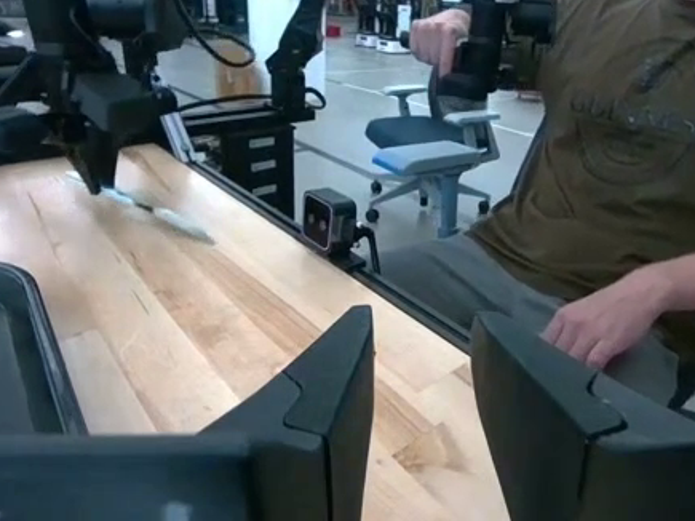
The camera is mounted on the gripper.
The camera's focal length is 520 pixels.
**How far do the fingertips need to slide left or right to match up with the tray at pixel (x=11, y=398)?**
From here, 8.9 inches to the left.

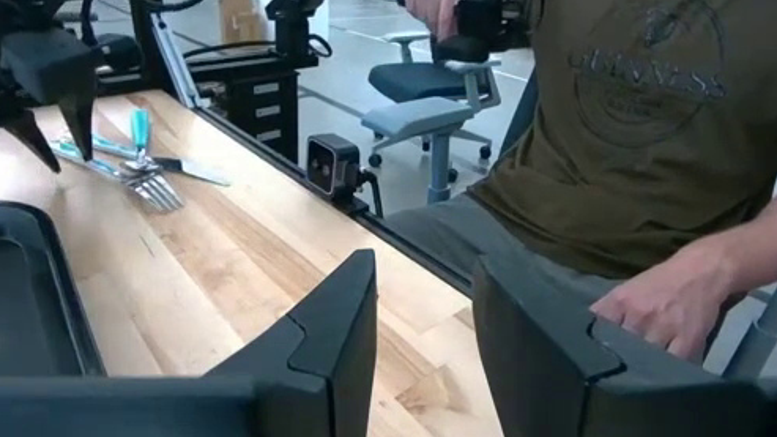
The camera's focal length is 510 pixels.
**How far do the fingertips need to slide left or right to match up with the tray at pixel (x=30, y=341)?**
From here, 8.7 inches to the left.

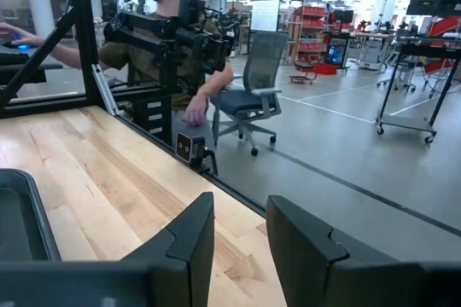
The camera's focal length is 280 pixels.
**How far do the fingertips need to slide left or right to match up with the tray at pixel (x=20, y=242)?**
From here, 8.9 inches to the left.

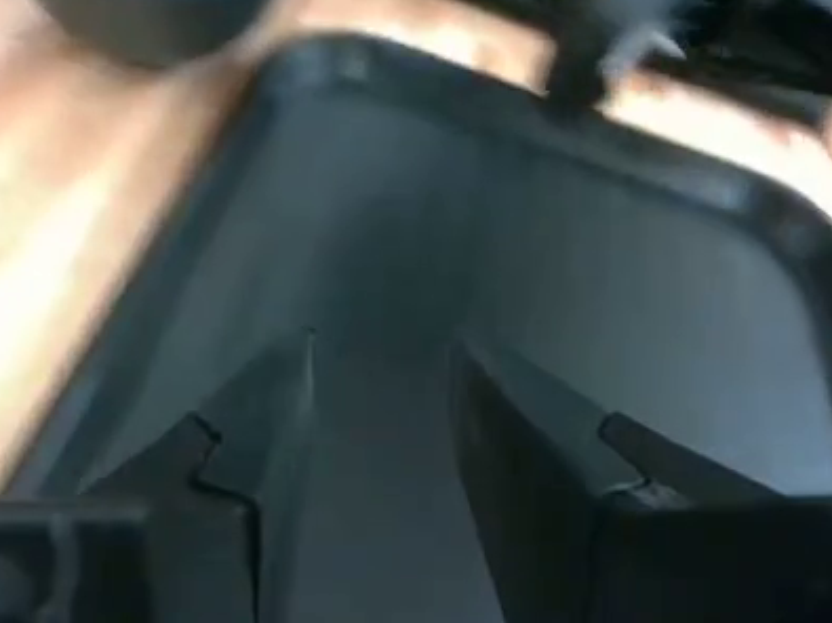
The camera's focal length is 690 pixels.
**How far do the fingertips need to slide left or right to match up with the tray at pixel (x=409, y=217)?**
From here, 1.1 inches to the right.

